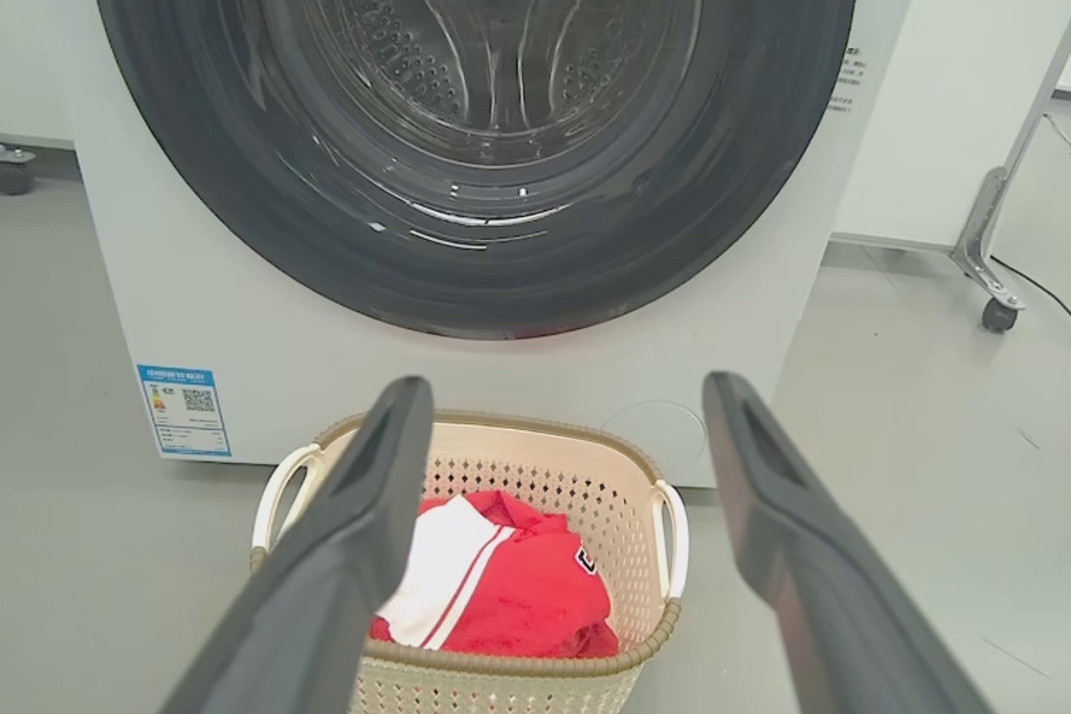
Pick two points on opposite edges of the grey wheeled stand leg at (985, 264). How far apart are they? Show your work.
Actual size ≈ 24.3 cm
Opposite edges: (978, 195), (993, 331)
Apparent size = √((993 − 978)² + (331 − 195)²) = 137 px
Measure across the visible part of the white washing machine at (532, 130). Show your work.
Actual size ≈ 59.4 cm
Opposite edges: (74, 130), (861, 130)
Apparent size = 861 − 74 = 787 px
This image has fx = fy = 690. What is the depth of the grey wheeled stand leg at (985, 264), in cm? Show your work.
Depth = focal length × actual size / apparent size = 690 × 24.3 / 137 = 122.4 cm
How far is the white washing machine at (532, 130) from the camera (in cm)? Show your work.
Depth = focal length × actual size / apparent size = 690 × 59.4 / 787 = 52.1 cm
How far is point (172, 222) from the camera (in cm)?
54.4
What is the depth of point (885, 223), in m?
1.264
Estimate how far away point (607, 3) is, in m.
0.503
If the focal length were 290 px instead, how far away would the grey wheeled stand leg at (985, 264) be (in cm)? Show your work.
Depth = focal length × actual size / apparent size = 290 × 24.3 / 137 = 51.4 cm
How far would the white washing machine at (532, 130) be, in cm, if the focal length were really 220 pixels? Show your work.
Depth = focal length × actual size / apparent size = 220 × 59.4 / 787 = 16.6 cm
